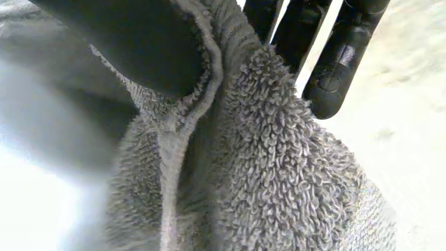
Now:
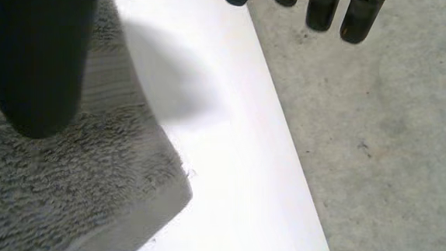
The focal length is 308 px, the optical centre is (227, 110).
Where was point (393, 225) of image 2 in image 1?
out of view
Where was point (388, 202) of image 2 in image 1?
out of view
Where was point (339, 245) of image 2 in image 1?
out of view
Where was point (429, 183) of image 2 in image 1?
out of view
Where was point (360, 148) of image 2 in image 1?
out of view
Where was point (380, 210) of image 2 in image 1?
out of view
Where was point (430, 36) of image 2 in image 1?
out of view
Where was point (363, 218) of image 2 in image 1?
out of view
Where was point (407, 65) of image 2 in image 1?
out of view
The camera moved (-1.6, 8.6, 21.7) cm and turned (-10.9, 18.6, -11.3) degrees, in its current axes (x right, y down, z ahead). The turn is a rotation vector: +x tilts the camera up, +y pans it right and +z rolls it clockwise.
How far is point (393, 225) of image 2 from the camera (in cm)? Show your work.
In image 1: out of view, so can't triangulate
Depth by eye ~ 48.3 cm
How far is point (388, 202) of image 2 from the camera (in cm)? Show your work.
In image 1: out of view, so can't triangulate
Depth by eye ~ 48.3 cm
